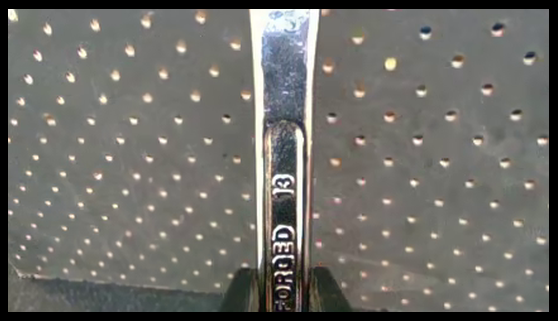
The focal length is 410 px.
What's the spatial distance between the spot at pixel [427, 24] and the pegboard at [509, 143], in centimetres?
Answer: Somewhere around 6.9cm.
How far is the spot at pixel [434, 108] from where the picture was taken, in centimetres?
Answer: The spot at pixel [434, 108] sits about 18.0cm away.
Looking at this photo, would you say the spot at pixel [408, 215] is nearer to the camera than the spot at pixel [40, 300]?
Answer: Yes
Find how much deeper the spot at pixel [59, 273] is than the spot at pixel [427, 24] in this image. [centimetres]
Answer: About 18.0cm further away.
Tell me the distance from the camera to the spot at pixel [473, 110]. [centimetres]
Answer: Close to 17.7cm.
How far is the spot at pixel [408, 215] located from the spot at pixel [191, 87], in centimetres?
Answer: I get 13.2cm.
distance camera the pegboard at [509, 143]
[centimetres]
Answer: 18.4cm.
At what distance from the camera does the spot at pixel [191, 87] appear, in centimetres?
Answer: That's 19.7cm.
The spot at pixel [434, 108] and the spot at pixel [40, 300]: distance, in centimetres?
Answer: Approximately 33.3cm.
